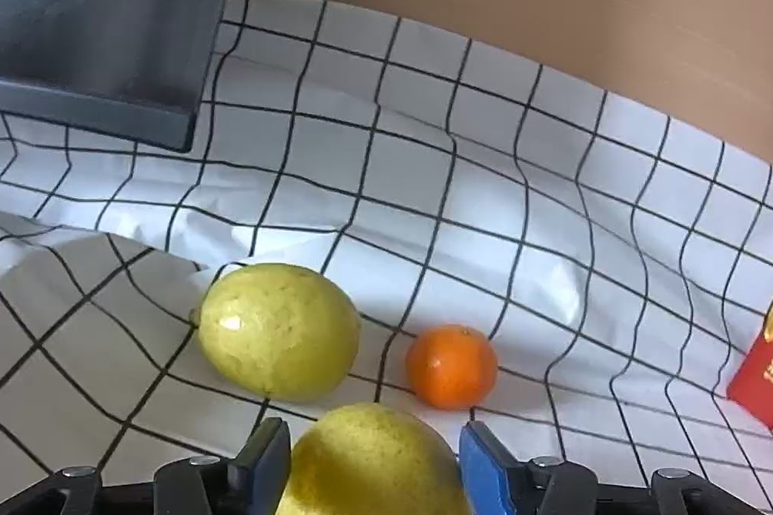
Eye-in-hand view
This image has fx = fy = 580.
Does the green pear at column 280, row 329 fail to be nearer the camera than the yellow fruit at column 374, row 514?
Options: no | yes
yes
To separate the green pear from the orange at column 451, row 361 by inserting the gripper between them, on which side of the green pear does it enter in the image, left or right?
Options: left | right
right
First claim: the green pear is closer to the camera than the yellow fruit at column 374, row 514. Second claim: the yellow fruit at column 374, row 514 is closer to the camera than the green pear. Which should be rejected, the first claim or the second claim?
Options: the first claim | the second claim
the first claim
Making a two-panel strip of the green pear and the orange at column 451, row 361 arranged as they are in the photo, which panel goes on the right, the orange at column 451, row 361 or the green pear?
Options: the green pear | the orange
the orange
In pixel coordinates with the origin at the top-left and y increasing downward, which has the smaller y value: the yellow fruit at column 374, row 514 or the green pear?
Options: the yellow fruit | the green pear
the green pear
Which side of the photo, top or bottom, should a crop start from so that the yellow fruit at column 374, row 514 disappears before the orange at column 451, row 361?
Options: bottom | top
bottom
